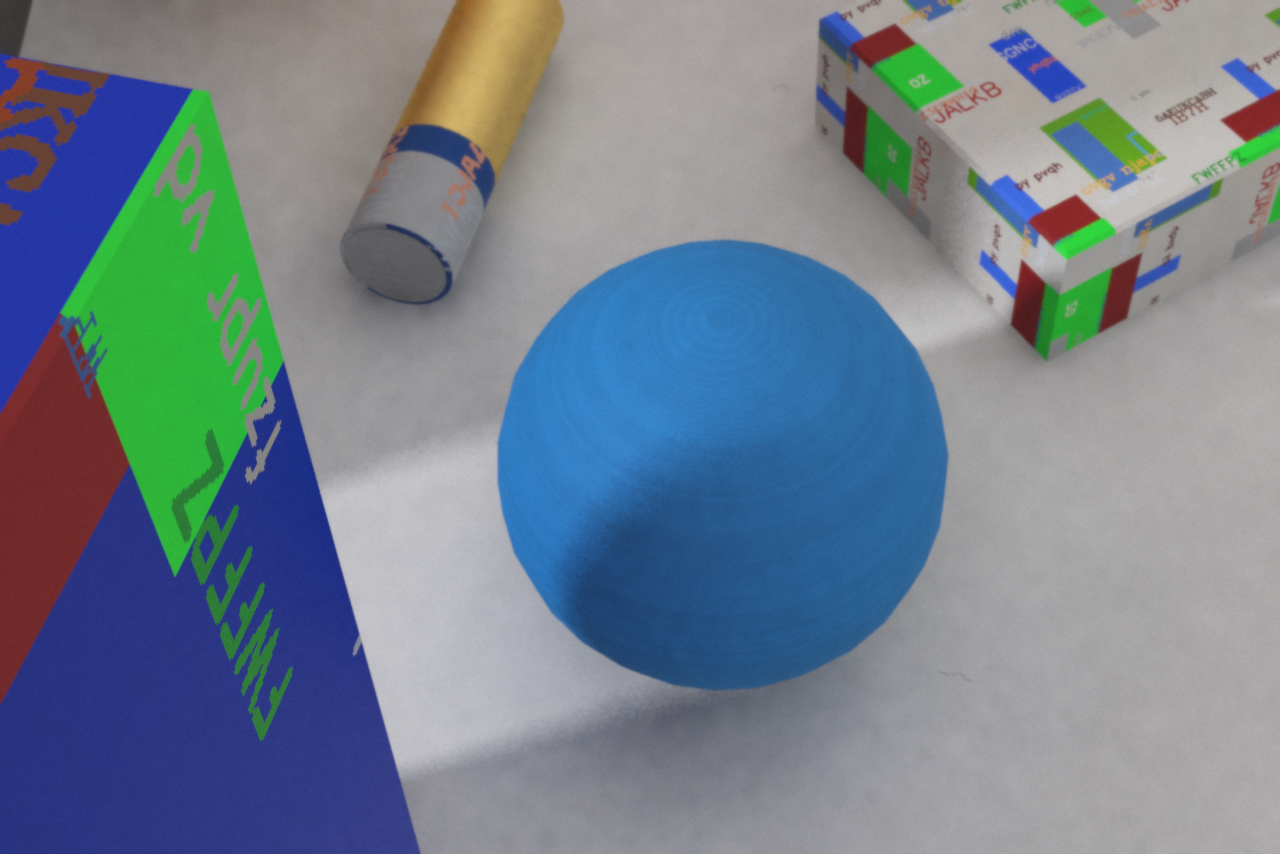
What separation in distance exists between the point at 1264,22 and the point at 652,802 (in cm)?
17.9

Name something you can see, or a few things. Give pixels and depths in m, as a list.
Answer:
- ball (722, 465): 0.272 m

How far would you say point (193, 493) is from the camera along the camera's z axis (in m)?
0.169

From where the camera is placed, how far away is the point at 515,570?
33.6 cm

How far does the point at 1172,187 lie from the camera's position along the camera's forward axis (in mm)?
344

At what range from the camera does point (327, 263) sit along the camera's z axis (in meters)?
0.378

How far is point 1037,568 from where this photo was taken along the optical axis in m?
0.332

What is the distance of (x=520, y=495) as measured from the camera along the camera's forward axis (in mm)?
290

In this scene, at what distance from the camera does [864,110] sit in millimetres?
374

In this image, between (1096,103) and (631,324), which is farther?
(1096,103)

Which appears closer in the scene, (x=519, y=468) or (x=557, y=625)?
(x=519, y=468)

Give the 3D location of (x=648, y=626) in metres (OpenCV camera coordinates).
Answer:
(0.001, 0.028, 0.283)

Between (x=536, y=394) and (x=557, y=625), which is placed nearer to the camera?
(x=536, y=394)

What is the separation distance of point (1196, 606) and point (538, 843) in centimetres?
11.1

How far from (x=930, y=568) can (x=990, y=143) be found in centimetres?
7.5

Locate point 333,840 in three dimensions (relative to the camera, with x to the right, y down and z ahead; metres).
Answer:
(-0.034, 0.045, 0.224)

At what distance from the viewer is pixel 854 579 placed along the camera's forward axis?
0.282 metres

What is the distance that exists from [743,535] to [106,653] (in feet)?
0.418
